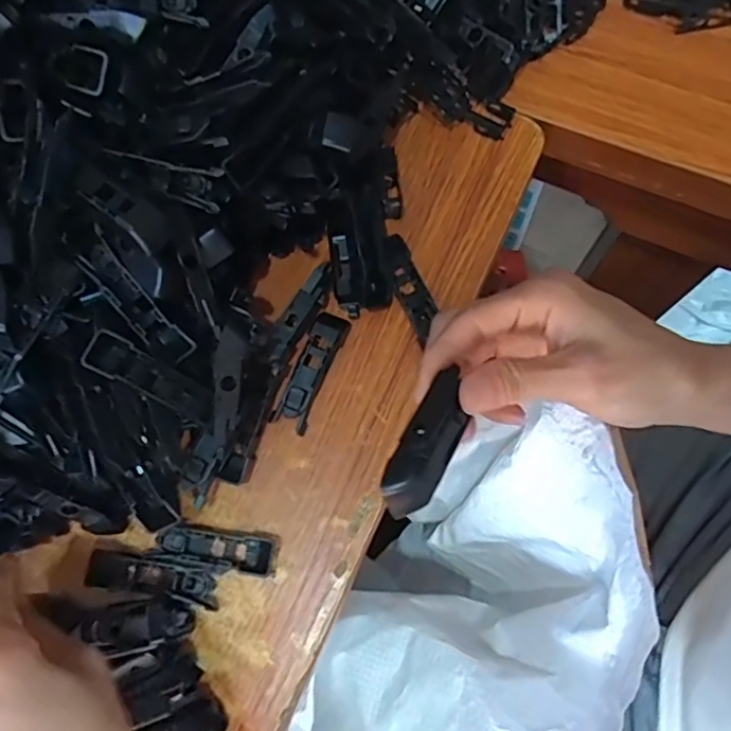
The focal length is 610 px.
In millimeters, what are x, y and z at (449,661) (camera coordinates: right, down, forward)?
(55, 195, 399)

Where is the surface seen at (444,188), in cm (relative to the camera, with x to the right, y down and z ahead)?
(4.8, -10.8, 36.8)

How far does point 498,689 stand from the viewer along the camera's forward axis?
37.4 centimetres

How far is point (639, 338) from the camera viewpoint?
248mm

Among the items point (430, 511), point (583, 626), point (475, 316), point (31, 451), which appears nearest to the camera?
point (475, 316)

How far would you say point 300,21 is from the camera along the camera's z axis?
33.7 centimetres

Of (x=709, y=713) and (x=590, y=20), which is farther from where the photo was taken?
(x=590, y=20)

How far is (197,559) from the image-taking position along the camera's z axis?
11.88 inches

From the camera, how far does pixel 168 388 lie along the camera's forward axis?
0.959ft

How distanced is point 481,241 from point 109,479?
0.777ft

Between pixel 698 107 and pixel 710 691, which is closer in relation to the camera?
pixel 710 691

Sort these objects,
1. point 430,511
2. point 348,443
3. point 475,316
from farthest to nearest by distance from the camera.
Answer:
point 430,511
point 348,443
point 475,316

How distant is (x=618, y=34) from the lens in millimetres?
397

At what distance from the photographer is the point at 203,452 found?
0.305 m

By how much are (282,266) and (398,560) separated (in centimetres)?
43.0

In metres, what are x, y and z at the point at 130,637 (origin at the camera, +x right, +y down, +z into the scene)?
(-0.109, 0.126, 0.281)

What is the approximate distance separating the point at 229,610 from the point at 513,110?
327 mm

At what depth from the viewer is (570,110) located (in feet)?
1.248

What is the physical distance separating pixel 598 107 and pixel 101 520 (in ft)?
1.227

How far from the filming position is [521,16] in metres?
0.372

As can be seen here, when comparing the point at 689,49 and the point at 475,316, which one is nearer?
the point at 475,316

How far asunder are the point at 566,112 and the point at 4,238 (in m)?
0.321

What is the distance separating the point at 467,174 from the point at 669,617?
28.7 centimetres
